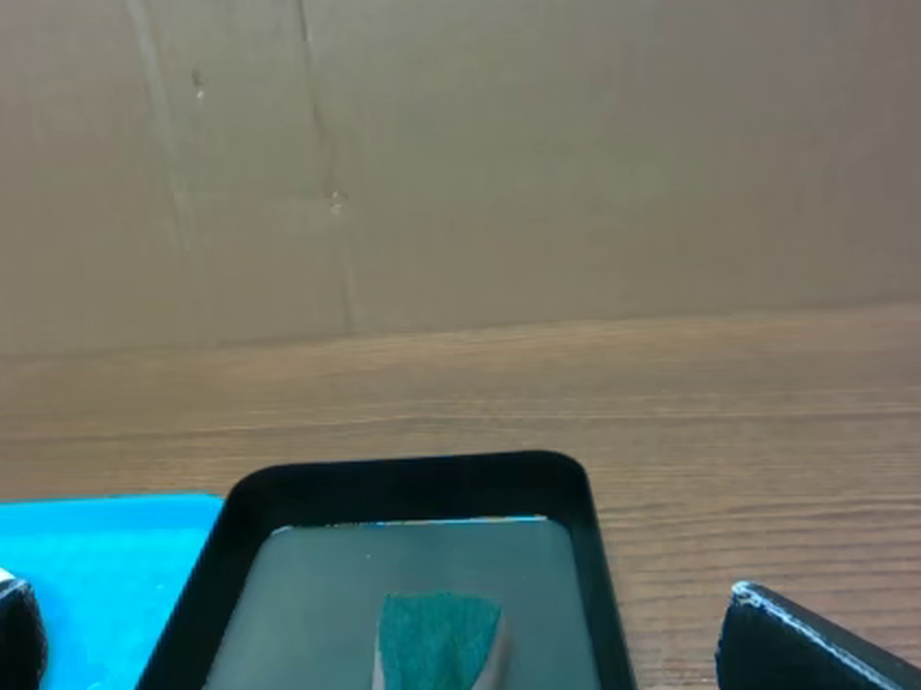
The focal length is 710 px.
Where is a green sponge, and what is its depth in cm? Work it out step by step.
Position in the image: (438, 656)
Edges: (376, 669), (494, 687)
Size in pixels = √((494 - 376)² + (687 - 669)²) = 119 px
Physical size ≈ 4.7 cm
Distance = focal length × physical size / size in pixels = 710 × 4.7 / 119 = 28.0 cm
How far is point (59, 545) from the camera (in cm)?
42.4
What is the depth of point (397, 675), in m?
0.275
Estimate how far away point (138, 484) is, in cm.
47.9
